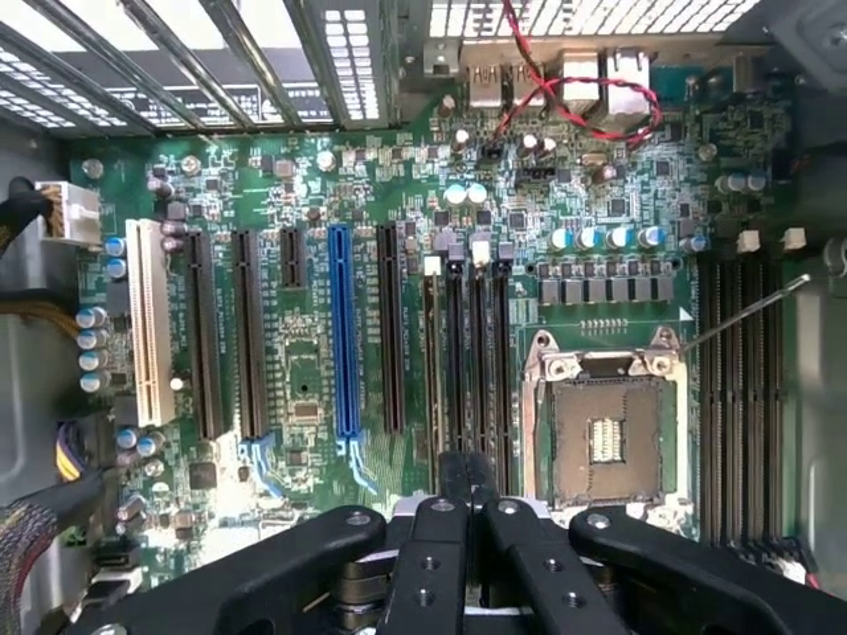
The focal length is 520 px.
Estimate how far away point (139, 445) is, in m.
0.224
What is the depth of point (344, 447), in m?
0.225
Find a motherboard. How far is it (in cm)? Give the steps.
Position in the image: (339, 307)
Edges: (82, 354), (702, 299)
Size in the image = √((702 - 82)² + (354 - 299)²) = 622 px
Physical size ≈ 27.6 cm
Depth = focal length × physical size / size in the image = 520 × 27.6 / 622 = 23.1 cm
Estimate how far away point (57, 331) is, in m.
0.220
